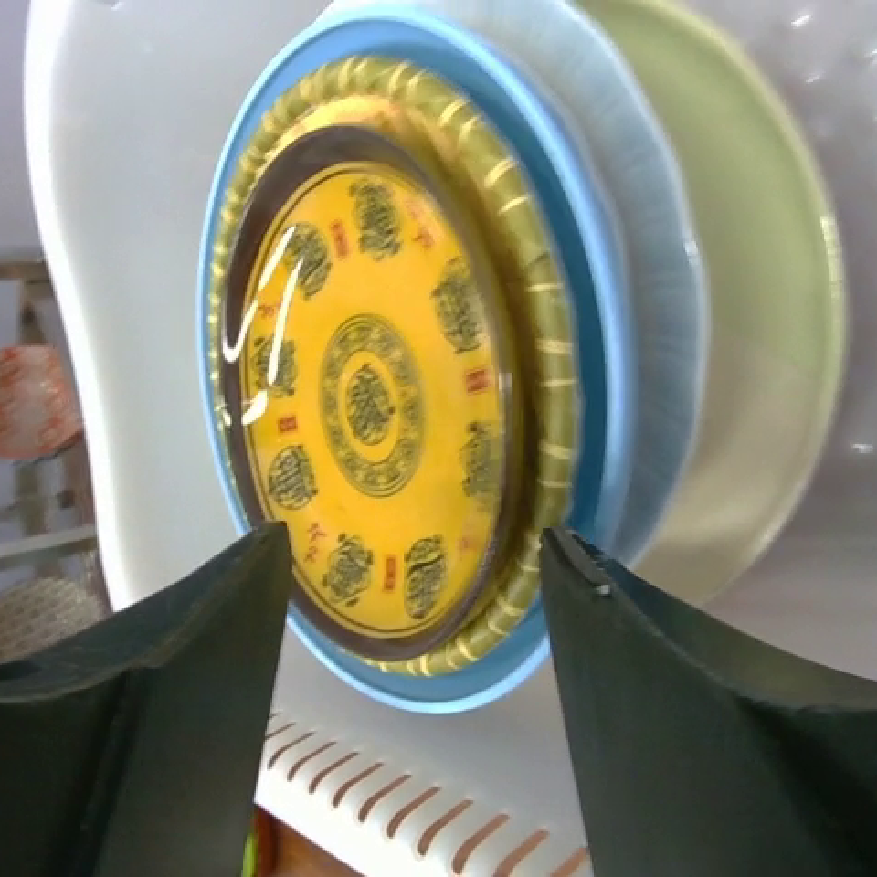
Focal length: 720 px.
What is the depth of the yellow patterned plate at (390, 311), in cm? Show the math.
Actual size ≈ 16.5 cm
Edges: (382, 63), (402, 671)
Size in pixels = √((402 - 382)² + (671 - 63)²) = 608 px
Depth = focal length × actual size / size in pixels = 720 × 16.5 / 608 = 19.5 cm
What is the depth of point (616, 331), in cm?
14.0
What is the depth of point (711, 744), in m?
0.063
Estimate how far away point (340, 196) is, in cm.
20.4
